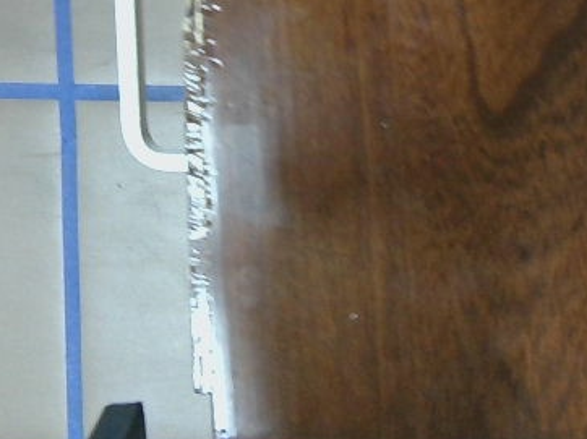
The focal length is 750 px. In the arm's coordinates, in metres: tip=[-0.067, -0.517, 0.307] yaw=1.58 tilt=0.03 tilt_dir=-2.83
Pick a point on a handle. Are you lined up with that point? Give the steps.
Handle: at (133, 130)
Where the gripper would land: (353, 286)
Gap right in the picture ≈ -0.089 m
Gap up in the picture ≈ 0.053 m
Picture right, in the arm's axes = (cos(yaw), sin(yaw)) = (cos(1.58), sin(1.58)) = (-0.009, 1.000)
Picture up, in the arm's axes = (-sin(yaw), cos(yaw)) = (-1.000, -0.009)
Move = gap right · picture right + gap up · picture up = -0.089 · (-0.009, 1.000) + 0.053 · (-1.000, -0.009) = (-0.052, -0.089) m
Goal = tip + move = (-0.067, -0.517) + (-0.052, -0.089) = (-0.119, -0.606) m
Distance to move = √((-0.052)² + (-0.089)²) = 0.103 m
Lined up (within 0.02 m)? 0.103 ≥ 0.02, so no
